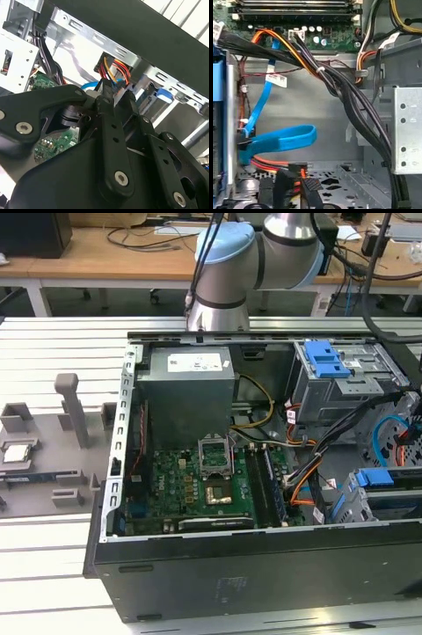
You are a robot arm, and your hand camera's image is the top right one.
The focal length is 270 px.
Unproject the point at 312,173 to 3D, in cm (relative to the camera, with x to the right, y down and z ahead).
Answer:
(-0.7, 8.3, 33.6)

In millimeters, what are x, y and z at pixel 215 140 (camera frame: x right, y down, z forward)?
(-73, 26, 188)

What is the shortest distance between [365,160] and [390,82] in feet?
0.380

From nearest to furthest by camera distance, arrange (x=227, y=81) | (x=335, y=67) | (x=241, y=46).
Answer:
(x=227, y=81) → (x=241, y=46) → (x=335, y=67)

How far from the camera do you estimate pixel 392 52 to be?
262 mm

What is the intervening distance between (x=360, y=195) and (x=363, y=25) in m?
0.203

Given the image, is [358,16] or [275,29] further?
[358,16]

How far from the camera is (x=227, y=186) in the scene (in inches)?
7.72

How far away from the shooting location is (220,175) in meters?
0.194

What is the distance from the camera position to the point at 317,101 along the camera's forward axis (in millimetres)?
357

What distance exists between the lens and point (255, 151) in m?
0.229

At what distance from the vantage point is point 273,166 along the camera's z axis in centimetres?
24.7

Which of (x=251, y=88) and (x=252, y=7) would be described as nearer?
(x=252, y=7)

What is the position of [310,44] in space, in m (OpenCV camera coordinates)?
(-0.008, -0.073, 0.333)

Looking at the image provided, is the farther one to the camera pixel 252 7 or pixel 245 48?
pixel 252 7

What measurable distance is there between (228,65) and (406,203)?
156mm

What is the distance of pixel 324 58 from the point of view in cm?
34.6

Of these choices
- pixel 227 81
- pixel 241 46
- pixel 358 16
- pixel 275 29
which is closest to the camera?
pixel 227 81

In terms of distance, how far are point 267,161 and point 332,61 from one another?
5.98 inches

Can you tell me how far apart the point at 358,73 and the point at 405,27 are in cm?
7.3

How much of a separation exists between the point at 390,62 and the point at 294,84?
0.124 m

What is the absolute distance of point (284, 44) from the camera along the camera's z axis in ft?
0.915

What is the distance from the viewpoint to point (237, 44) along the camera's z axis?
0.831 feet
